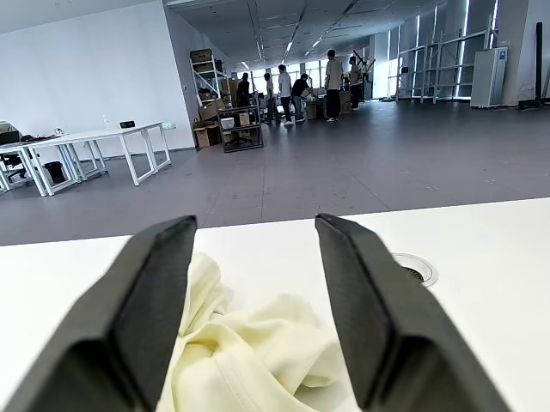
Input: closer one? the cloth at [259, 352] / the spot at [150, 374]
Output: The spot at [150, 374].
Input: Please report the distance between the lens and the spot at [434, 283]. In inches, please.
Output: 11.7 in.
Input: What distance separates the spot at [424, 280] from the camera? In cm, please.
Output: 30.4 cm.
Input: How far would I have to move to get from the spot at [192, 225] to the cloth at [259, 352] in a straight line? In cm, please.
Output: 16.7 cm.
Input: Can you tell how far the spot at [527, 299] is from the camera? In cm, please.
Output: 25.8 cm.
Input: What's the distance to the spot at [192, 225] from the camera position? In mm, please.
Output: 96 mm.
